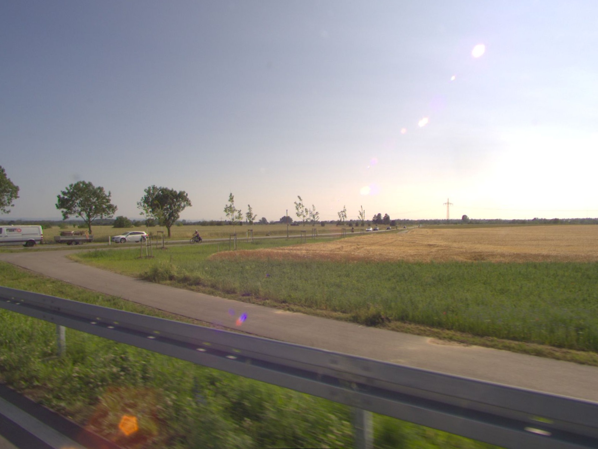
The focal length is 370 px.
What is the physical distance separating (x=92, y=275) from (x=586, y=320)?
21.9 metres

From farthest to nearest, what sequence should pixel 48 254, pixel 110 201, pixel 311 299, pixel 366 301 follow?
pixel 110 201, pixel 48 254, pixel 311 299, pixel 366 301

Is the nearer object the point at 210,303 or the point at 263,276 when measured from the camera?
the point at 210,303

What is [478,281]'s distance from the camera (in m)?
19.6

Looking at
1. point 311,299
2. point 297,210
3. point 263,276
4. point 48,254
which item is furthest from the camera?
point 297,210

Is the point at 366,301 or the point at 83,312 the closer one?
the point at 83,312

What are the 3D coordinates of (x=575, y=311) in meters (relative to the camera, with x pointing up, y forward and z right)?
(-3.02, 13.17, 10.03)

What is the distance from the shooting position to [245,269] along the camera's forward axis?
2235 centimetres

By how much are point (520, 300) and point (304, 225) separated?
37.0 metres

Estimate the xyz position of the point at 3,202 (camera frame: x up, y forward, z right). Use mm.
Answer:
(2825, 49525, -39601)

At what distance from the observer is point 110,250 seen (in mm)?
33848

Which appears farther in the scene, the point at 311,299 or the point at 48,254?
the point at 48,254

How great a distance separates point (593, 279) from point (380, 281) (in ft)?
43.5

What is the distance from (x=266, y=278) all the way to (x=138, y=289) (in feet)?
19.9

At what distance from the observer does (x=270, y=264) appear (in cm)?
2392

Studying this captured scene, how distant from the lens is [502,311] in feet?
41.1

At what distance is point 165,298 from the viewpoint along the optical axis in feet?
50.1

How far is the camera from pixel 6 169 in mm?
50881

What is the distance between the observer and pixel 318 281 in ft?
62.0

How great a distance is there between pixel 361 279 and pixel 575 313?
9.39m

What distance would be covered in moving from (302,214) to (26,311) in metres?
46.4

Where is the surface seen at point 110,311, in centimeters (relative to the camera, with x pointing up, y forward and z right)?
(-293, 1287, -661)

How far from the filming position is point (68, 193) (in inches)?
2254
